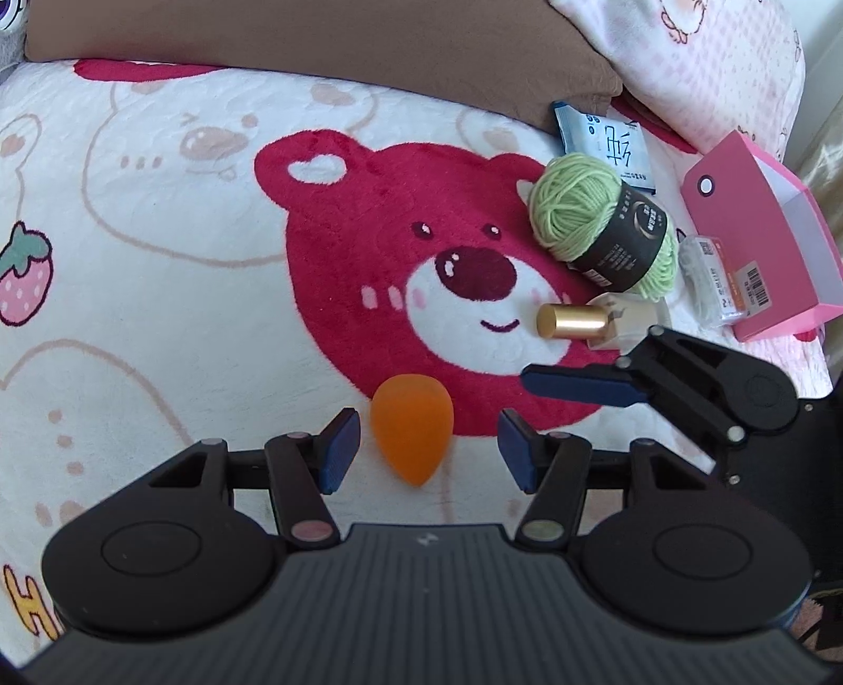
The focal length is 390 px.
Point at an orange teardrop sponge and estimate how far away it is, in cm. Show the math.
Pixel: (410, 431)
Edges: (371, 430), (453, 430)
Apparent size = 453 − 371 = 82 px
True size ≈ 3.9 cm
Depth = focal length × true size / apparent size = 390 × 3.9 / 82 = 18.5 cm
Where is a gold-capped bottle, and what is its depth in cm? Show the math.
Pixel: (595, 321)
Edges: (574, 305), (574, 339)
Apparent size = 339 − 305 = 34 px
True size ≈ 2.1 cm
Depth = focal length × true size / apparent size = 390 × 2.1 / 34 = 24.1 cm
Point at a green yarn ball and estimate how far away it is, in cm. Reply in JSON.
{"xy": [596, 228], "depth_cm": 22.4}
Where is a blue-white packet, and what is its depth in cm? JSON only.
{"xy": [614, 142], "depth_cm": 31.3}
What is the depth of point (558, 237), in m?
0.243
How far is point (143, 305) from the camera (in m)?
0.175
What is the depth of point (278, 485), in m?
0.075
